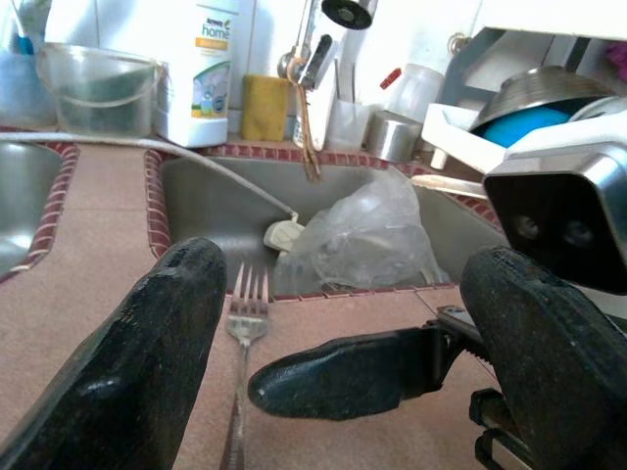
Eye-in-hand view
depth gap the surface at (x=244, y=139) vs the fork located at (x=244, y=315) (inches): 13
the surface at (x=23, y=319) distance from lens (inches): 8
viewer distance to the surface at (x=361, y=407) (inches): 5
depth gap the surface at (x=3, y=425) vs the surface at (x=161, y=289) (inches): 3
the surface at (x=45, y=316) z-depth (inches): 8
